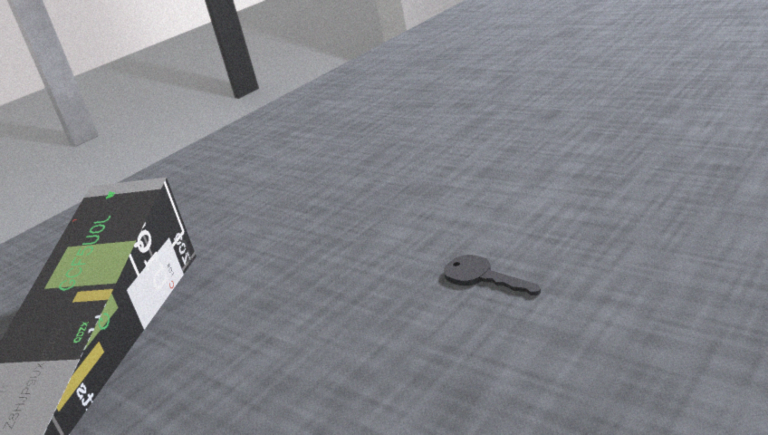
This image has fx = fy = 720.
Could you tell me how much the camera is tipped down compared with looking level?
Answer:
28 deg.
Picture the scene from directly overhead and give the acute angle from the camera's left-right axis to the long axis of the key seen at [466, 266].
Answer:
43 deg.
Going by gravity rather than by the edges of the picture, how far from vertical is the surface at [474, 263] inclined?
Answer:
90 deg.
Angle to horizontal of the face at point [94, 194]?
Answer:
15 deg.
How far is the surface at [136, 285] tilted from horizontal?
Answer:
90 deg.
